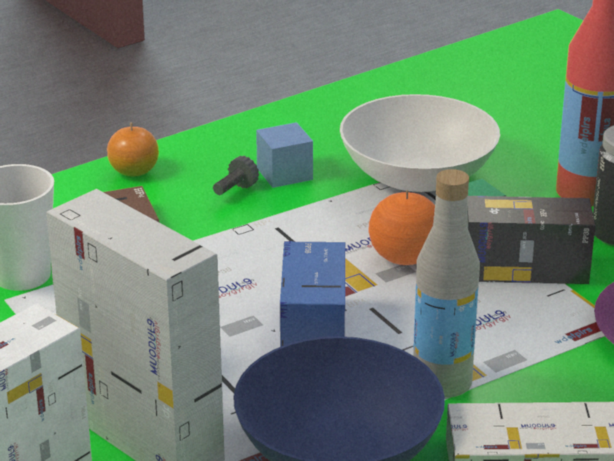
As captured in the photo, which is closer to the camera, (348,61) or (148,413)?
(148,413)

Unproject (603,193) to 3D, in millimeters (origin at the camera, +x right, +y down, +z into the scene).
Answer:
(331, -42, 1800)

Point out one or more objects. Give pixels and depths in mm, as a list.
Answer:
- bolt [238, 175]: 1921 mm
- bowl [338, 402]: 1561 mm

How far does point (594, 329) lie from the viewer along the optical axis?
1686 millimetres

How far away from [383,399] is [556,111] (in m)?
0.698

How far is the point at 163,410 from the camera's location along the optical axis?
4.702 ft

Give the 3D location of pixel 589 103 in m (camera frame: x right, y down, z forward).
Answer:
(0.321, -0.145, 1.839)

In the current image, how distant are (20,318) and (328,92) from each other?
0.850m

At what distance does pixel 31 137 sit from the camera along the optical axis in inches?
138.67

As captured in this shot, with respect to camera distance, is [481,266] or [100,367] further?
[481,266]

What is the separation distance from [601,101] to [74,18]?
2.437m

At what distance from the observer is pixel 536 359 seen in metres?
1.640

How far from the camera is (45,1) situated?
416.5 cm

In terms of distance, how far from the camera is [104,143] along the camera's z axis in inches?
137.81

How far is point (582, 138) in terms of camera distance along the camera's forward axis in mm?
1864

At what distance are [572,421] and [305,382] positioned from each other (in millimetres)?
259

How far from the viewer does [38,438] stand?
1405 mm

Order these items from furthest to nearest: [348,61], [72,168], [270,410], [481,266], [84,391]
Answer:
[348,61], [72,168], [481,266], [270,410], [84,391]
